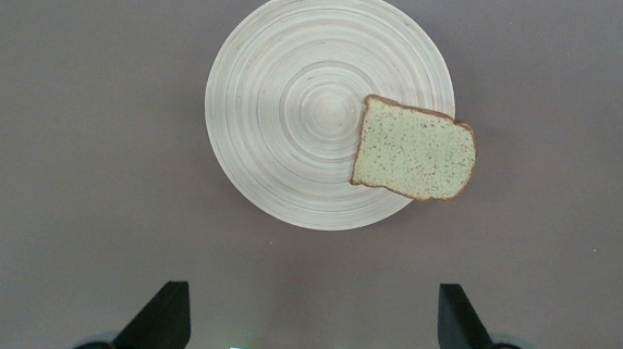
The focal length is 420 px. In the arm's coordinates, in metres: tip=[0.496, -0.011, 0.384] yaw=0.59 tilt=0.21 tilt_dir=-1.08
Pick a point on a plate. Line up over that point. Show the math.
Plate: at (291, 104)
Where the gripper would land: (340, 91)
Offset right in the image ≈ -0.063 m
Offset up in the image ≈ -0.015 m
Image right, in the arm's axes = (cos(yaw), sin(yaw)) = (cos(0.59), sin(0.59)) = (0.831, 0.556)
Image up, in the arm's axes = (-sin(yaw), cos(yaw)) = (-0.556, 0.831)
Move = offset right × image right + offset up × image up = -0.063 × (0.831, 0.556) + (-0.015) × (-0.556, 0.831) = (-0.044, -0.047) m
Goal = tip + move = (0.496, -0.011) + (-0.044, -0.047) = (0.452, -0.058) m
Length of the move = √((-0.044)² + (-0.047)²) = 0.064 m
Lined up already (within 0.02 m)? 0.064 ≥ 0.02, so no
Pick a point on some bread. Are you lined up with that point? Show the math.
Bread: at (415, 162)
Where the gripper would land: (340, 91)
Offset right in the image ≈ 0.089 m
Offset up in the image ≈ -0.080 m
Image right, in the arm's axes = (cos(yaw), sin(yaw)) = (cos(0.59), sin(0.59)) = (0.831, 0.556)
Image up, in the arm's axes = (-sin(yaw), cos(yaw)) = (-0.556, 0.831)
Move = offset right × image right + offset up × image up = 0.089 × (0.831, 0.556) + (-0.080) × (-0.556, 0.831) = (0.118, -0.017) m
Goal = tip + move = (0.496, -0.011) + (0.118, -0.017) = (0.614, -0.028) m
Length of the move = √(0.118² + (-0.017)²) = 0.119 m
Lined up (within 0.02 m)? 0.119 ≥ 0.02, so no
